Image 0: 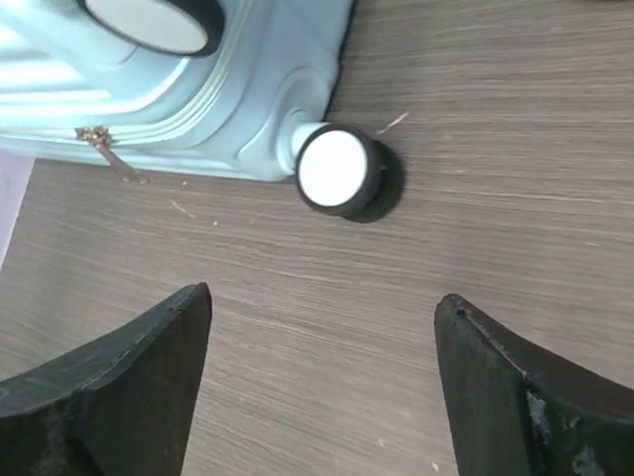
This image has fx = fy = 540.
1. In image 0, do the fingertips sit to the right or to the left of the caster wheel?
right
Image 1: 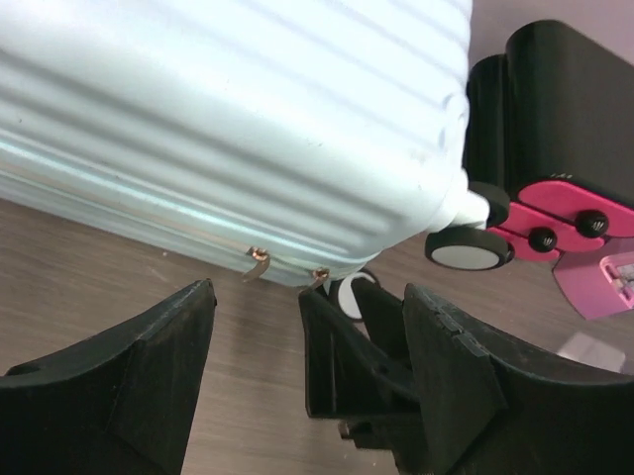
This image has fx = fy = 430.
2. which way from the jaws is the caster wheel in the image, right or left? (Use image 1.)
right
